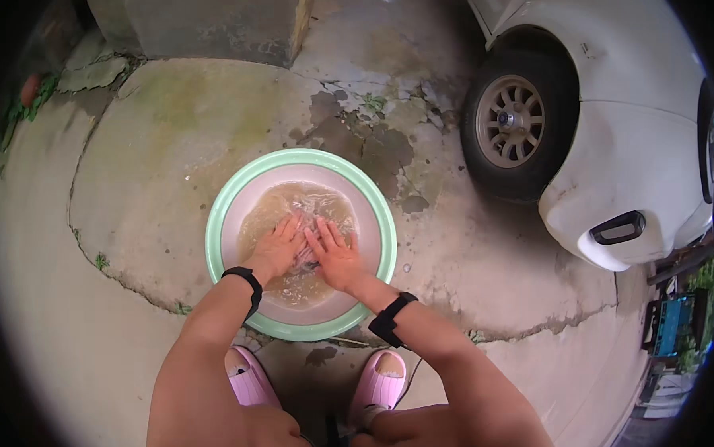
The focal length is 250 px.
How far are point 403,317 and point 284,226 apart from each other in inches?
12.24

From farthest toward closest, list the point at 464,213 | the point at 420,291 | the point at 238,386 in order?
the point at 464,213, the point at 420,291, the point at 238,386

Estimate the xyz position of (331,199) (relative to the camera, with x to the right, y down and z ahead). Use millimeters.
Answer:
(-58, -53, 553)

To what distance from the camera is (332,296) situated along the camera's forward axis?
0.555 meters

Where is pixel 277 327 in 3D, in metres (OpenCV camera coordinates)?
(-0.149, 0.197, 0.417)

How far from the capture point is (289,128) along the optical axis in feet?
1.998

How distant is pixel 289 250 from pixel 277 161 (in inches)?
7.21

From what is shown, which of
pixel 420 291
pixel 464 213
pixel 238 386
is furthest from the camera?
pixel 464 213

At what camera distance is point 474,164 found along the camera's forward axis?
684 mm

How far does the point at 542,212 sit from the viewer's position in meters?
0.426

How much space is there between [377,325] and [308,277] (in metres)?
0.205

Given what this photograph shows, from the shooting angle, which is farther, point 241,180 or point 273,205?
point 273,205

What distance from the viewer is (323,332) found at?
444mm

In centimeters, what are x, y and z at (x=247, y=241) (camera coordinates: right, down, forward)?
(-24.3, 4.1, 50.5)

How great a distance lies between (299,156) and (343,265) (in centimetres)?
23.6

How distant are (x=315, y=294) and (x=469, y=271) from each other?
44.5cm

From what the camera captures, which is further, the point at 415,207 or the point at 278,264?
the point at 415,207

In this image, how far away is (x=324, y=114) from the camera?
2.094 feet

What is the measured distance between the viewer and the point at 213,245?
0.404m

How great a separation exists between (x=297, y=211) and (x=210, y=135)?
0.333 metres

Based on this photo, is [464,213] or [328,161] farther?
[464,213]

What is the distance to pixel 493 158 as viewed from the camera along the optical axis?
0.609m

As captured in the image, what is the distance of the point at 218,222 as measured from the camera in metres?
0.412
